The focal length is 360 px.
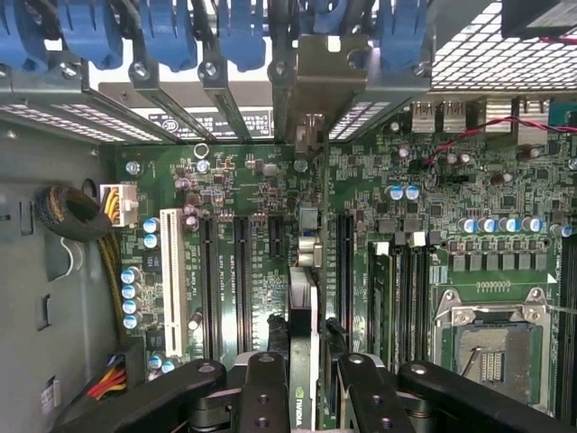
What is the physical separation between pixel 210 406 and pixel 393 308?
0.513ft

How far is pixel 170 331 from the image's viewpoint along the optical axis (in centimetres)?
20.6

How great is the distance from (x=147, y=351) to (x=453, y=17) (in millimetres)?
224

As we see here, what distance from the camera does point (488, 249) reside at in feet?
0.72

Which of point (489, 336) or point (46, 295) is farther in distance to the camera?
point (489, 336)

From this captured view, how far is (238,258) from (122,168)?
8.8cm

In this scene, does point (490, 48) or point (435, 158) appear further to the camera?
point (435, 158)

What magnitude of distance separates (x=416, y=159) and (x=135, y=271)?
6.99 inches

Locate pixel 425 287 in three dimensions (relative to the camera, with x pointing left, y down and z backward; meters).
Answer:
(-0.085, 0.041, -0.219)

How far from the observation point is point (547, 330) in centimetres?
22.4

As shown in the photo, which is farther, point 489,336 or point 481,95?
point 489,336

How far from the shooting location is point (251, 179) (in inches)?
8.43

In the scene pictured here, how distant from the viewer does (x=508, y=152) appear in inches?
8.50

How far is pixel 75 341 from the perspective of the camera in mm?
179

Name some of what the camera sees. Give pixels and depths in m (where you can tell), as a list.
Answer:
- green motherboard (469, 180): 0.215 m
- gpu (306, 271)
- empty processor socket (491, 346): 0.223 m

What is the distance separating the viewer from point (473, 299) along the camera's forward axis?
222 millimetres

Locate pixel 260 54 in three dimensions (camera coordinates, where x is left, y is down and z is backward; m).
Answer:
(0.008, -0.045, -0.097)

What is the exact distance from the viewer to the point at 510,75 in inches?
6.09
